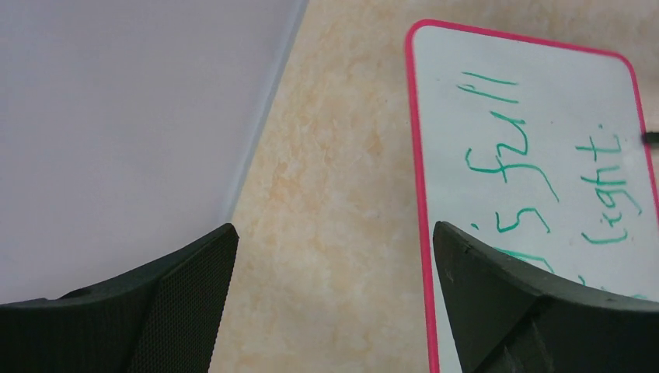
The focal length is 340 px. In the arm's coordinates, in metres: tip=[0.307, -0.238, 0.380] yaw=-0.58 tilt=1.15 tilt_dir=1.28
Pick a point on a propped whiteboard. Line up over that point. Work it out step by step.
Propped whiteboard: pixel (531, 155)
Spot straight below the gripper: (480, 245)
Offset right in the image ≈ 0.074 m
Offset up in the image ≈ 0.077 m
Image right, in the arm's axes = (cos(yaw), sin(yaw)) = (cos(-0.58), sin(-0.58)) = (0.836, -0.548)
Image up, in the arm's axes = (-sin(yaw), cos(yaw)) = (0.548, 0.836)
Move = offset right × image right + offset up × image up = 0.074 × (0.836, -0.548) + 0.077 × (0.548, 0.836) = (0.104, 0.024) m
Goal = tip + move = (0.307, -0.238) + (0.104, 0.024) = (0.411, -0.214) m
Distance to move = √(0.104² + 0.024²) = 0.107 m
Lined up to begin with (within 0.02 m)? 0.107 ≥ 0.02, so no
